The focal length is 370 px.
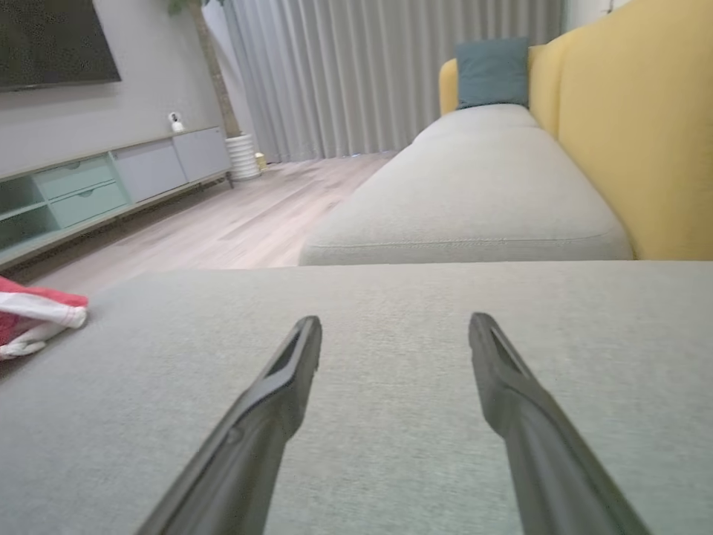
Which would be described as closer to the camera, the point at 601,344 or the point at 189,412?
the point at 601,344

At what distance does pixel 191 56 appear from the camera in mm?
3290

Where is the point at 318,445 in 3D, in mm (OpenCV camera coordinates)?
(-22, 102, 205)

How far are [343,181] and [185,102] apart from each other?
5.067 feet

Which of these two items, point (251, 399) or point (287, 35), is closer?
point (251, 399)

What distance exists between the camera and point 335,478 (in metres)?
0.18

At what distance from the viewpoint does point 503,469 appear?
6.61 inches

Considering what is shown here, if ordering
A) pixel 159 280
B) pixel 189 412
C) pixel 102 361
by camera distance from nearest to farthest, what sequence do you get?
pixel 189 412
pixel 102 361
pixel 159 280

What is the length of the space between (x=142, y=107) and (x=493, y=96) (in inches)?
97.51

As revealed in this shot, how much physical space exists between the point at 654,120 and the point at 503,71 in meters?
2.19

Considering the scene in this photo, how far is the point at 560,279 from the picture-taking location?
32.3 centimetres

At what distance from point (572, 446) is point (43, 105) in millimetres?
3028

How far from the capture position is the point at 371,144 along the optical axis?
3785 mm

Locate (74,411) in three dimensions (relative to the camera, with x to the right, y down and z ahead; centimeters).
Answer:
(-21.7, 11.1, 28.7)

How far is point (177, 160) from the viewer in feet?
8.88

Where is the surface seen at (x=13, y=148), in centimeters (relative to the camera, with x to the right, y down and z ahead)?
(-185.2, -63.9, 211.9)

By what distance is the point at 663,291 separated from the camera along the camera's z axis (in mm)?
275

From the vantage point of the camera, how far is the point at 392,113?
360.3 cm

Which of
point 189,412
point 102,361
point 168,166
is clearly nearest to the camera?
point 189,412

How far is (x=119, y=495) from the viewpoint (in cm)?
20.8

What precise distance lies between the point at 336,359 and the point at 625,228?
21.94 inches

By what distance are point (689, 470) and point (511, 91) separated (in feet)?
8.69

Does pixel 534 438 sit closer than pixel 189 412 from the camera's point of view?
Yes
